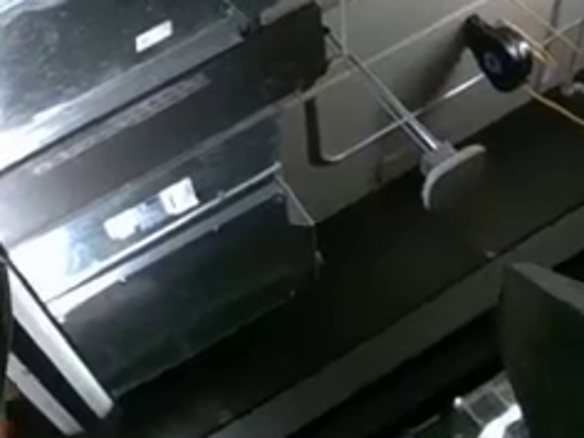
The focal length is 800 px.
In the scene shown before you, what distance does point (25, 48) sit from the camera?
201.8 centimetres

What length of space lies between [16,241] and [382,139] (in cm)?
200.7

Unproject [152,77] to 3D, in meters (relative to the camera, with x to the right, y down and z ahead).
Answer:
(-0.427, -0.428, 2.389)

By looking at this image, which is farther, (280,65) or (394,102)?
(394,102)

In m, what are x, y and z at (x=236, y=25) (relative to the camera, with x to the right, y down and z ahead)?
(-0.175, -0.593, 2.434)

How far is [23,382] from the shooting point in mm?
2429

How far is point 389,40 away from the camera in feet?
11.707

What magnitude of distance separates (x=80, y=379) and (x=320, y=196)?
183.5 centimetres

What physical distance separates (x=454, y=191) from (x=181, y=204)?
971 millimetres

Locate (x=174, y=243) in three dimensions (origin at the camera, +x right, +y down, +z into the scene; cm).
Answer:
(-47.2, 9.6, 317.2)

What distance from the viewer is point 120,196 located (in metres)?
2.758

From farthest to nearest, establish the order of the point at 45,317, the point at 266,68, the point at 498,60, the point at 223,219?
1. the point at 498,60
2. the point at 223,219
3. the point at 266,68
4. the point at 45,317

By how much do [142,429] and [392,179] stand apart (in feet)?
5.746

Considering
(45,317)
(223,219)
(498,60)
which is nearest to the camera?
(45,317)

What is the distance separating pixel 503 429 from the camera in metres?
3.809

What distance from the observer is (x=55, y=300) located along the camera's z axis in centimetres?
300.7

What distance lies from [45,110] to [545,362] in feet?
7.527

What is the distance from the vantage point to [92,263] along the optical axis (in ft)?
9.735

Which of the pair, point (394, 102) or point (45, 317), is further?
point (394, 102)

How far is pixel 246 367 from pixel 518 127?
188.8 centimetres

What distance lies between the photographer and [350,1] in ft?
10.669

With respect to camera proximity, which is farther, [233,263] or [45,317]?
[233,263]

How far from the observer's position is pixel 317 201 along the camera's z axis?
411.6cm
